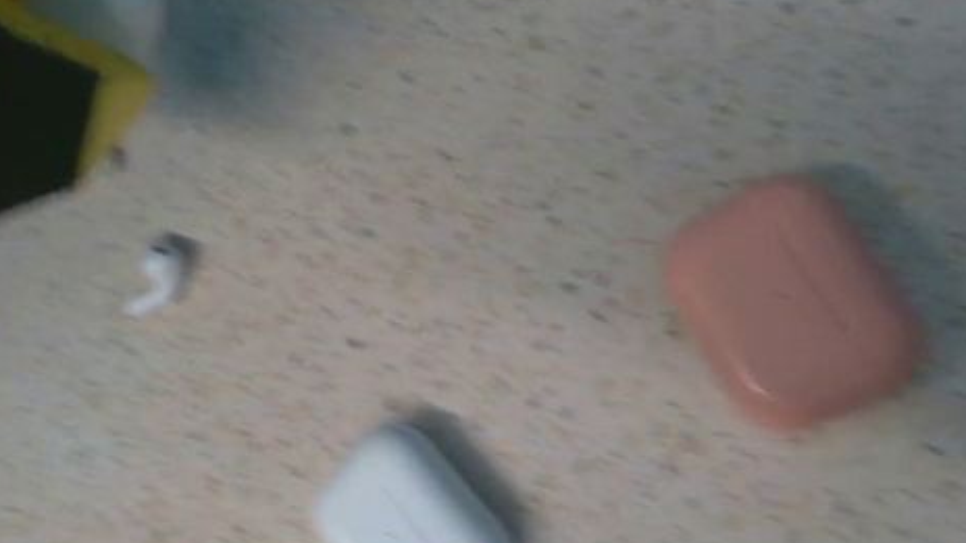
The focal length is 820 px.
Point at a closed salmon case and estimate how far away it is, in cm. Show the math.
Location: (792, 302)
Opposite edges: (724, 201), (858, 409)
Span in the image = √((858 − 724)² + (409 − 201)²) = 247 px
True span ≈ 5.8 cm
Distance from the camera = focal length × true span / span in the image = 820 × 5.8 / 247 = 19.3 cm
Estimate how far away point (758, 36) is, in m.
0.220
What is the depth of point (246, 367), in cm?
28.3
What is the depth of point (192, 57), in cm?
31.8
